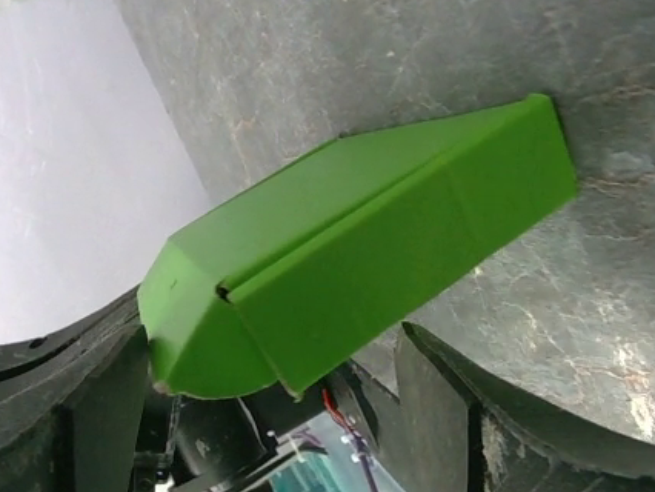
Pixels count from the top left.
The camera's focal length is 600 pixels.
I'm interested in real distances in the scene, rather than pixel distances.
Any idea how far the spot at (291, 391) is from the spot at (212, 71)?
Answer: ~0.305 meters
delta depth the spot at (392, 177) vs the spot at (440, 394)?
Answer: ~0.028 meters
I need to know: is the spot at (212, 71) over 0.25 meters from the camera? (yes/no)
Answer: yes
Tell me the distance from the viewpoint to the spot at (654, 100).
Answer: ~0.111 meters
